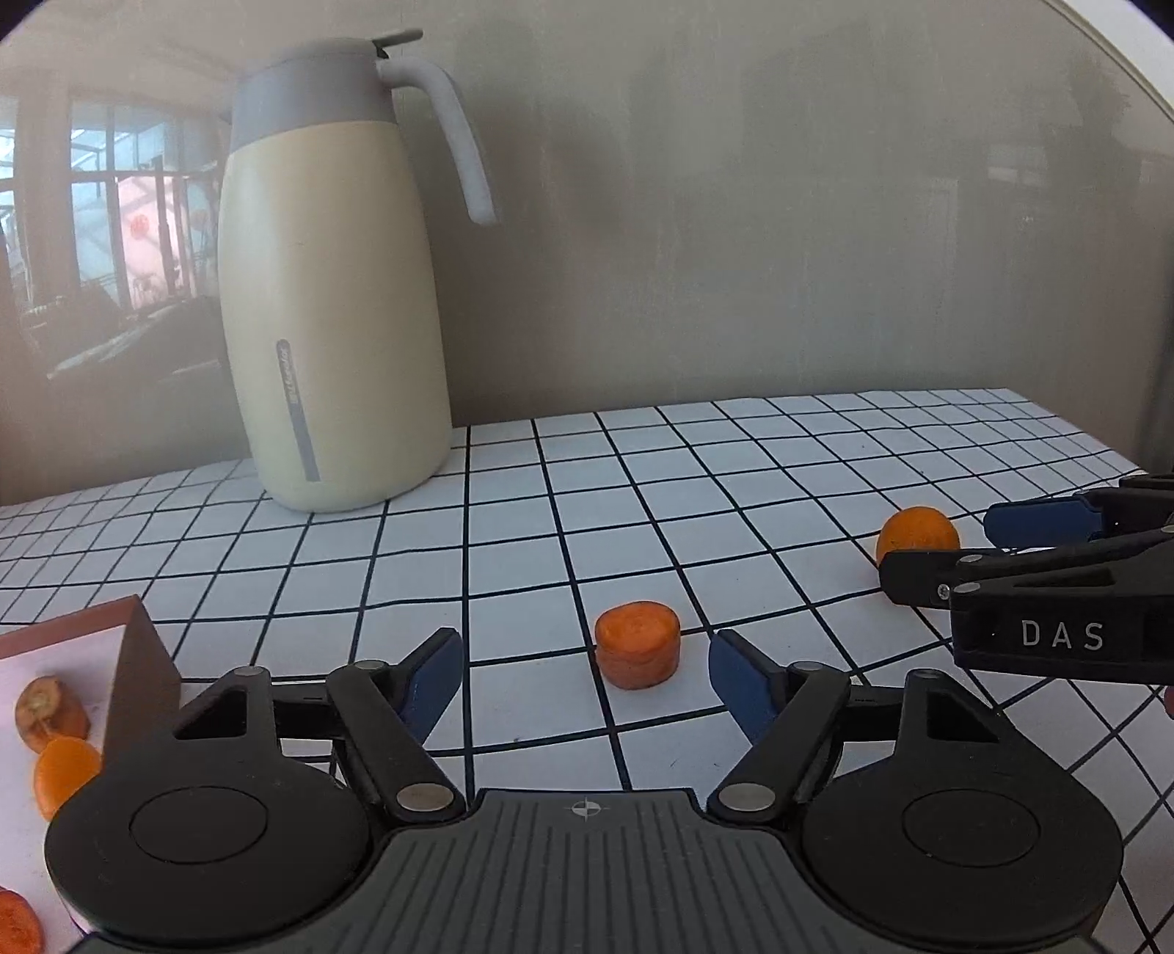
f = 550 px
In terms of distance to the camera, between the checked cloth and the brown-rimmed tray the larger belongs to the checked cloth.
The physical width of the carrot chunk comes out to 2.8 cm.
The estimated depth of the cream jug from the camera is 24.0 cm.
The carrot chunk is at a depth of 17.3 cm.
